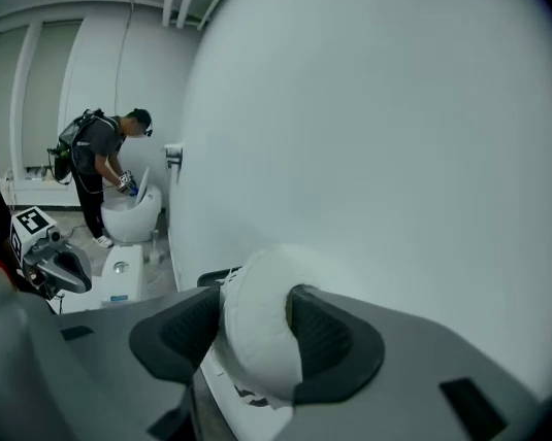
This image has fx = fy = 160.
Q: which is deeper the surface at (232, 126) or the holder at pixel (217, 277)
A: Farther: the surface at (232, 126)
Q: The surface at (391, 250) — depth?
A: It's roughly 11.8 cm from the lens.
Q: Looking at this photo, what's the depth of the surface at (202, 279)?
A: Depth: 19.9 cm.
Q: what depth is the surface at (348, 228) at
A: 14.8 cm from the camera.
